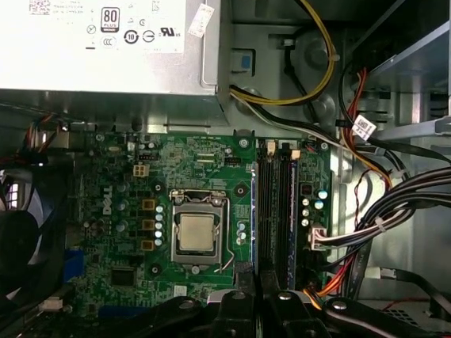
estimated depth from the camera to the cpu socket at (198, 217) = 27.8 centimeters
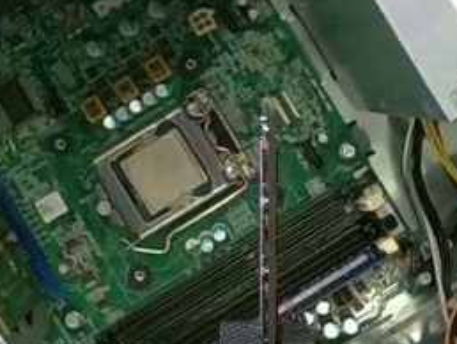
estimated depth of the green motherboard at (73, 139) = 34.3 centimeters
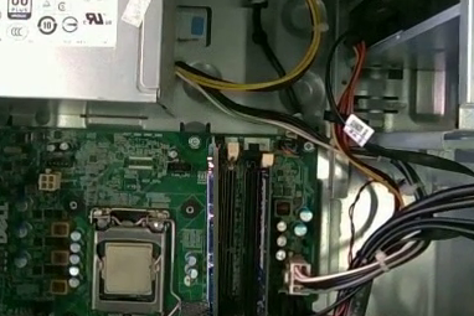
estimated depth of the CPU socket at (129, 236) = 31.0 centimeters
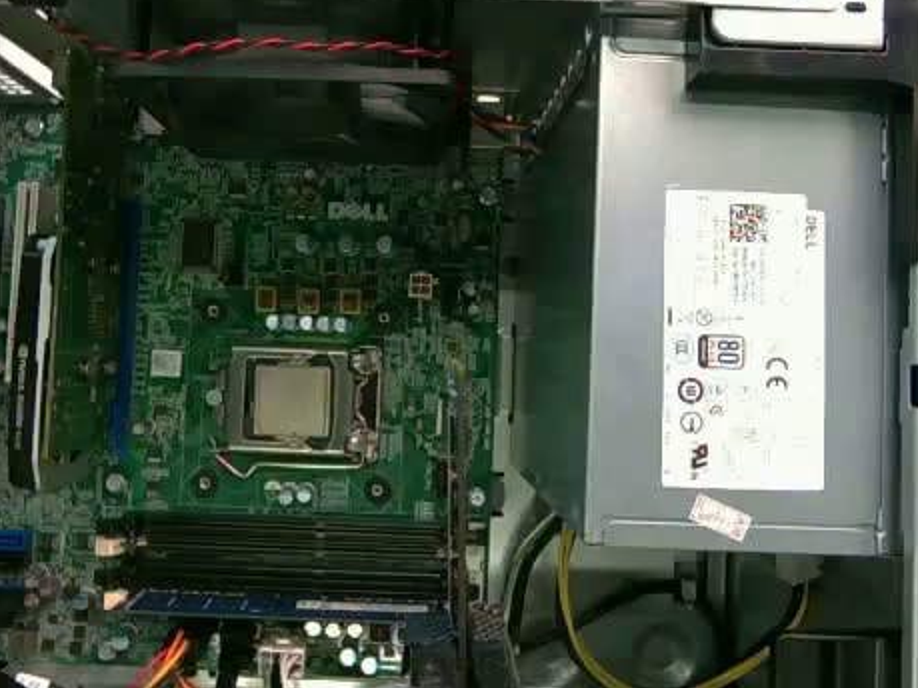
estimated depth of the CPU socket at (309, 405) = 34.0 centimeters
